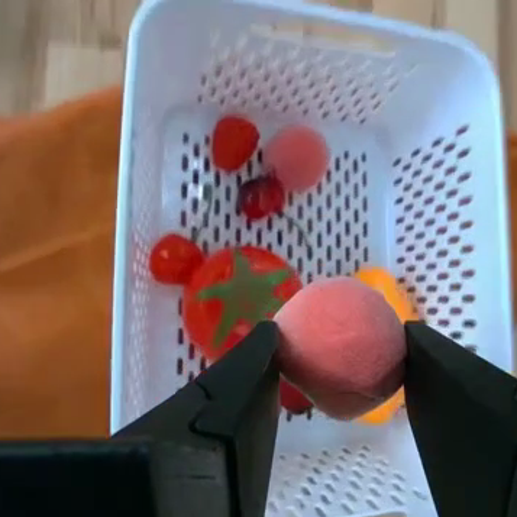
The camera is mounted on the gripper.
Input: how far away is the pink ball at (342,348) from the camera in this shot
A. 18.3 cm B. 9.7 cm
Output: B. 9.7 cm
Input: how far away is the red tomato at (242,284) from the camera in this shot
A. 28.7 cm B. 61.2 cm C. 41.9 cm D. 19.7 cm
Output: D. 19.7 cm
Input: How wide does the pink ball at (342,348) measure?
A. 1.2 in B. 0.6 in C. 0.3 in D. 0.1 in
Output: A. 1.2 in
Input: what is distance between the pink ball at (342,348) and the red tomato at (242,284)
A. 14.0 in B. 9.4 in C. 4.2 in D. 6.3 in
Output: C. 4.2 in
